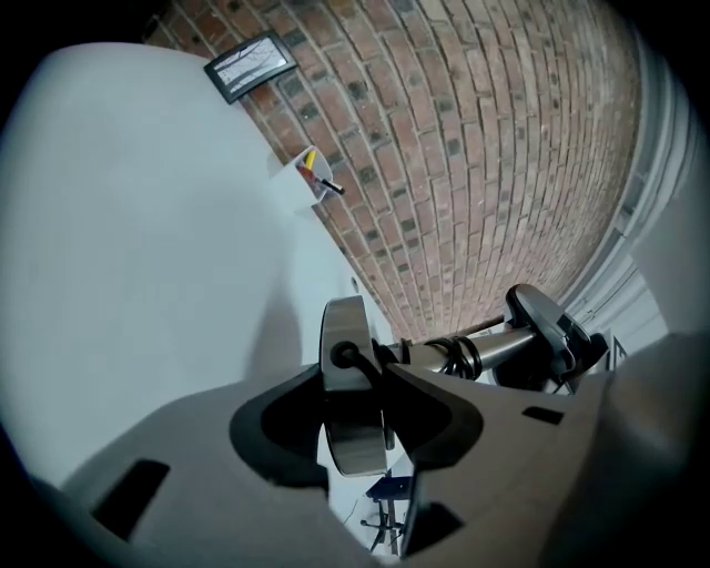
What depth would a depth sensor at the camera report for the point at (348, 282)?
51 cm.
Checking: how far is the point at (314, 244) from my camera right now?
37 cm.
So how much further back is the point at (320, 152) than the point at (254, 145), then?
8 cm.
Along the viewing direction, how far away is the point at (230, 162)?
18 cm.
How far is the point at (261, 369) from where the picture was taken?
16 cm.
